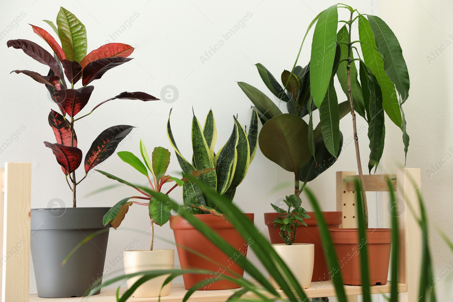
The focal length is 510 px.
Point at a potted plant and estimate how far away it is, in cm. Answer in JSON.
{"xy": [70, 156], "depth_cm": 91.9}
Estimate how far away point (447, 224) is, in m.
1.103
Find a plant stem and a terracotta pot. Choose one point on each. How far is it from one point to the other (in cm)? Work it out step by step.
Plant stem: at (354, 124), depth ~ 105.4 cm
Terracotta pot: at (208, 250), depth ~ 95.9 cm
Difference in the image plane ~ 38.6 cm
Depth difference = 105.4 - 95.9 = 9.5 cm
Total distance = sqrt(difference in the image plane**2 + depth difference**2) = sqrt(38.6**2 + 9.5**2) = 39.8 cm
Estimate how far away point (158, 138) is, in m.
1.167
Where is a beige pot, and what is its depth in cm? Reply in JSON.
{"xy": [149, 264], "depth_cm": 89.9}
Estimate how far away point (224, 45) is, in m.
1.244
